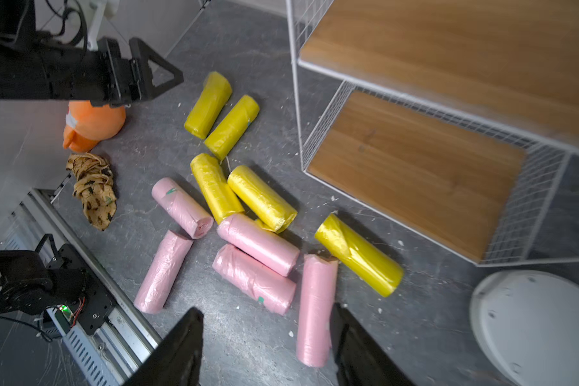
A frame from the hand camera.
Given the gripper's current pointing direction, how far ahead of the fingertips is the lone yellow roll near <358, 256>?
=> 18.6 cm
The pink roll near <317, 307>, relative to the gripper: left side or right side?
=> Right
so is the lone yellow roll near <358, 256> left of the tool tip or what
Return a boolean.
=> False
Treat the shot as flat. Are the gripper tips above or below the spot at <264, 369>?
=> Above
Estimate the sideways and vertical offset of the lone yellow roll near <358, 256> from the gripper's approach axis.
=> 12.8 cm to the right and 13.3 cm down
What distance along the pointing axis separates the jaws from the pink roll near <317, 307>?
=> 15.2 cm
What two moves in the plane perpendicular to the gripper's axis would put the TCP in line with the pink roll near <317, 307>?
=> 6.6 cm to the right and 19.2 cm down
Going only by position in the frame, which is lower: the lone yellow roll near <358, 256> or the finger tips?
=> The finger tips
